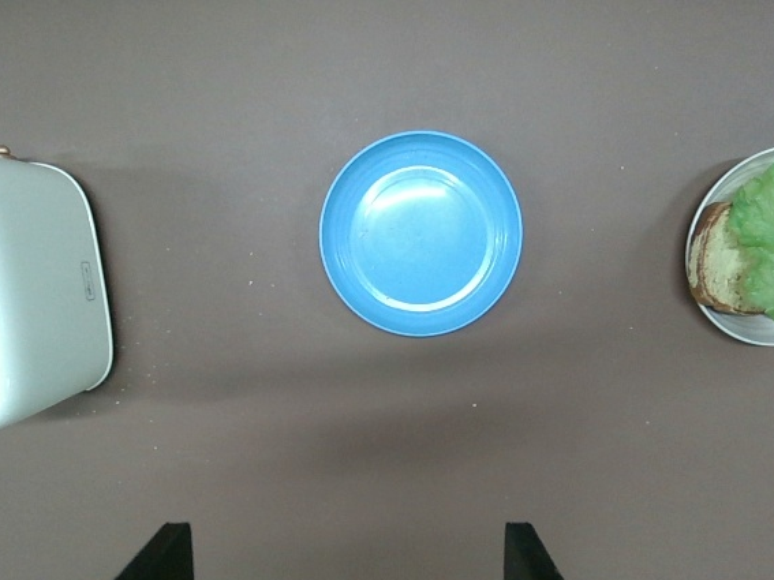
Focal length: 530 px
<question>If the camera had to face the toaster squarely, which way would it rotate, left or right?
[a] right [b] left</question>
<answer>[b] left</answer>
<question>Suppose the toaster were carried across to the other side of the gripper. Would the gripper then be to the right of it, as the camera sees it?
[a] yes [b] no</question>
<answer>[b] no</answer>
